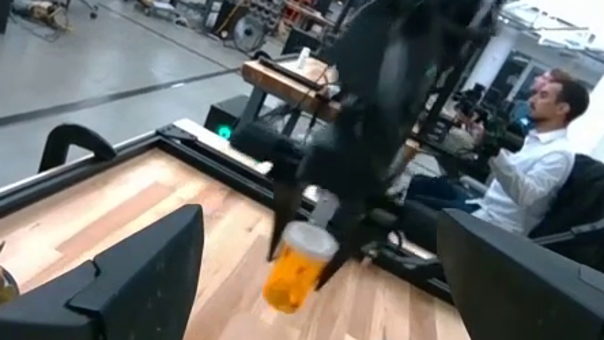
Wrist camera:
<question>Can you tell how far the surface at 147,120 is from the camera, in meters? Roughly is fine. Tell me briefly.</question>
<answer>The depth of the surface at 147,120 is 2.91m.</answer>
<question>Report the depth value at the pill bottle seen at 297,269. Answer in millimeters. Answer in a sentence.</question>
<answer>The pill bottle seen at 297,269 is at a depth of 355mm.</answer>
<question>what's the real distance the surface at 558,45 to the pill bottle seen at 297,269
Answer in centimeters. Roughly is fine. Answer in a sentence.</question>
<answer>The segment joining the surface at 558,45 and the pill bottle seen at 297,269 has a length of 517cm.</answer>
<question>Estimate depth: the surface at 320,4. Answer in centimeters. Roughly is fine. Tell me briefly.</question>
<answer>The surface at 320,4 appears at a camera distance of 474cm.</answer>
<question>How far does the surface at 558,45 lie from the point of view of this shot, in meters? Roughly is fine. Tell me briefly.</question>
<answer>The surface at 558,45 appears at a camera distance of 4.57m.</answer>
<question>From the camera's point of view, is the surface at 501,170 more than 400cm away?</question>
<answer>nope</answer>
